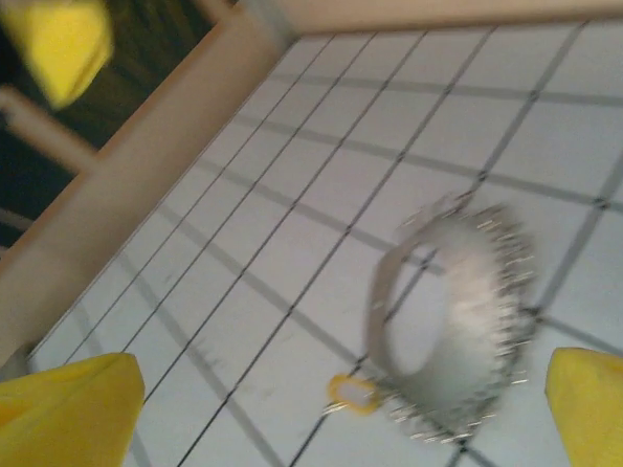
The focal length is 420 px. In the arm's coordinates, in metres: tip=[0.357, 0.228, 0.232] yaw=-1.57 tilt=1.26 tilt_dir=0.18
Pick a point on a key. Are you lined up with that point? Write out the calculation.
Key: at (353, 392)
Where the gripper would land if lowered straight down: below the picture
Error right in the picture ≈ -0.107 m
Error up in the picture ≈ 0.085 m
Picture right, in the arm's axes = (cos(yaw), sin(yaw)) = (cos(-1.57), sin(-1.57)) = (0.001, -1.000)
Picture up, in the arm's axes = (-sin(yaw), cos(yaw)) = (1.000, 0.001)
Move = error right * picture right + error up * picture up = -0.107 * (0.001, -1.000) + 0.085 * (1.000, 0.001) = (0.085, 0.107) m
New position = tip + move = (0.357, 0.228) + (0.085, 0.107) = (0.442, 0.335) m
Distance to move = sqrt(0.085^2 + 0.107^2) = 0.137 m
Lined up (within 0.02 m)? 0.137 >= 0.02, so no
